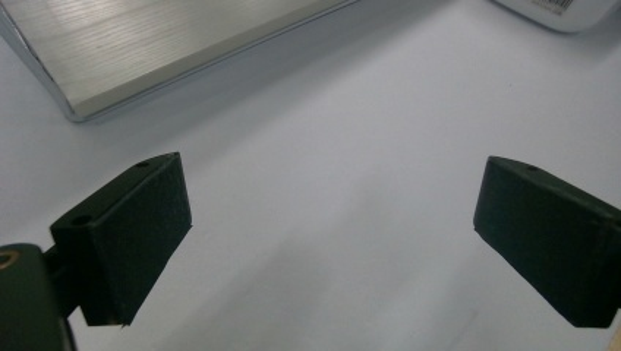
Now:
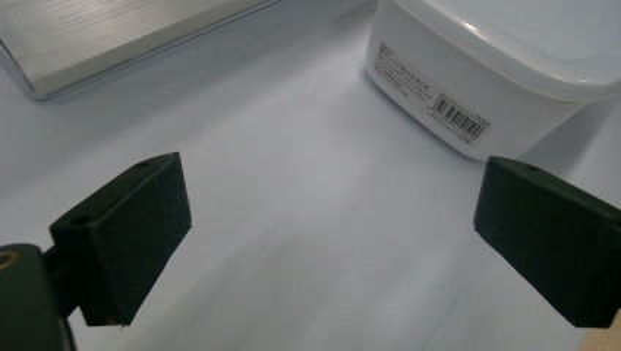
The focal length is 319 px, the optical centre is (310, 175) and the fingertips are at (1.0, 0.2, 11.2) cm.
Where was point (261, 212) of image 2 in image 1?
[282, 225]
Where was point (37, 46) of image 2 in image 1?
[77, 73]
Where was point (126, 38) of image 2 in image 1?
[158, 64]
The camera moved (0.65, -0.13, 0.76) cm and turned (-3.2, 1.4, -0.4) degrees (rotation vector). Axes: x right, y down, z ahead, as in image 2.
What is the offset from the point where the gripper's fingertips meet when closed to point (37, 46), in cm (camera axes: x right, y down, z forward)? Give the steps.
In image 1: (77, 73)
Lens distortion: small
Corrected for the turn = (77, 73) rotated by (3.2, -1.4, 0.4) degrees = (61, 49)
Shift in x = 61 - 37 = 24 px
Pixels from centre = 61 - 310 = -249 px
Depth = (focal length · move right - pixels from centre · move ahead) / shift = (319 · 0.65 - (-249) · 0.76) / 24 = (207.35 - (-189.24)) / 24 = 396.59 / 24 = 16.5 cm
Right of the camera ≈ -14.3 cm
Down from the camera ≈ -6.8 cm
From the fingertips = (right, down, depth) - fingertips = (-14.3, -6.8, 16.5) - (1.0, 0.2, 11.2) = (-15.3, -7.0, 5.3) cm
Between the fingers? no
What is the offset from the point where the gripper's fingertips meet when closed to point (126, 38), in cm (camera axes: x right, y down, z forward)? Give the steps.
In image 1: (158, 64)
Lens distortion: small
Corrected for the turn = (158, 64) rotated by (3.2, -1.4, 0.4) degrees = (146, 41)
Shift in x = 146 - 126 = 20 px
Pixels from centre = 146 - 310 = -164 px
Depth = (focal length · move right - pixels from centre · move ahead) / shift = (319 · 0.65 - (-164) · 0.76) / 20 = (207.35 - (-124.64)) / 20 = 331.99 / 20 = 16.6 cm
Right of the camera = (x - centre x) · depth / focal length = (126 - 310) · 16.6 / 319 = -9.6 cm
Down from the camera = (y - centre y) · depth / focal length = (38 - 175) · 16.6 / 319 = -7.1 cm
From the fingertips = (right, down, depth) - fingertips = (-9.6, -7.1, 16.6) - (1.0, 0.2, 11.2) = (-10.6, -7.3, 5.4) cm
Between the fingers? no
